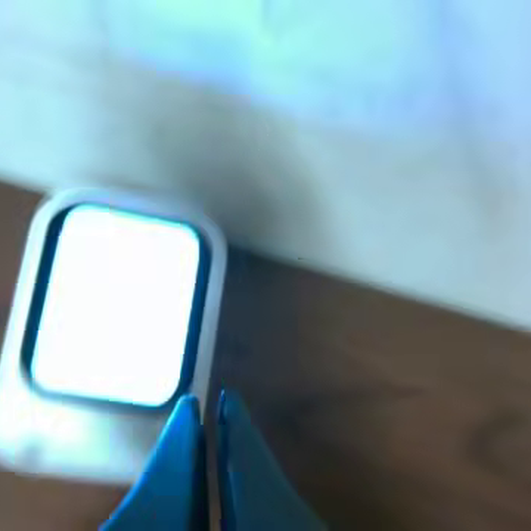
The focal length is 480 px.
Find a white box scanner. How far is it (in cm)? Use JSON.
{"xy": [109, 337], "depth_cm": 20.4}
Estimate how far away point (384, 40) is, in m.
0.195
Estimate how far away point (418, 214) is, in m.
0.280
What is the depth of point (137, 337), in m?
0.206
